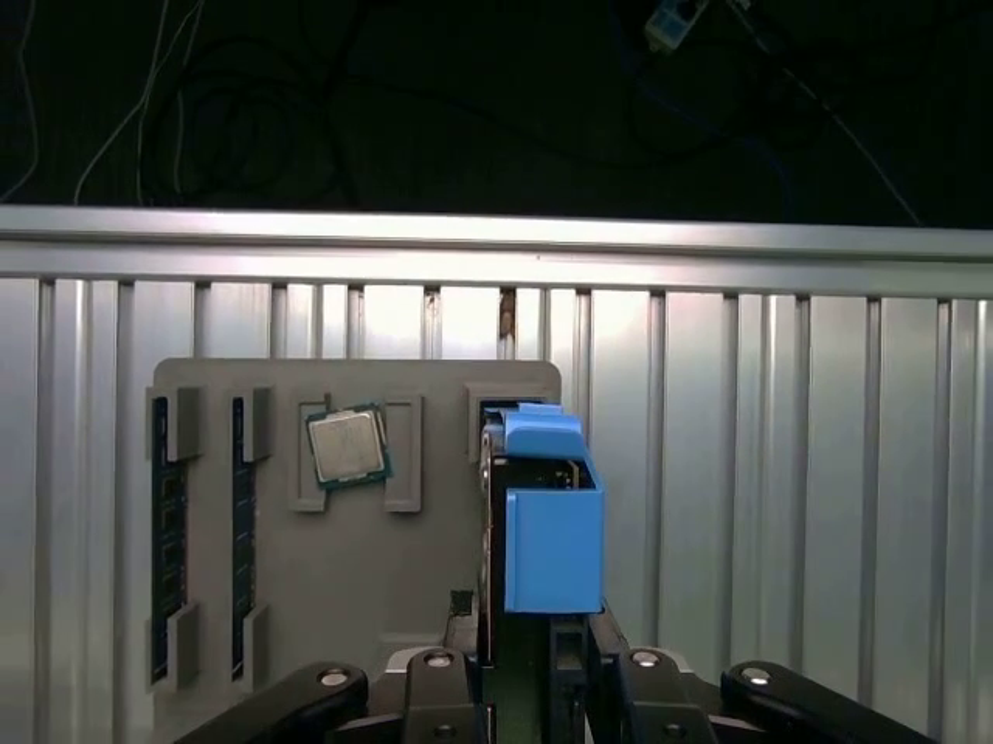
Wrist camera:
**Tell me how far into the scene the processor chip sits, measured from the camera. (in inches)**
11.9 inches

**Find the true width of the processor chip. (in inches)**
1.4 inches

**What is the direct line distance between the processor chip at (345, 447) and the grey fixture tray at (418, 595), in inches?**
3.4 inches

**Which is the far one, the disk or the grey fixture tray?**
the grey fixture tray

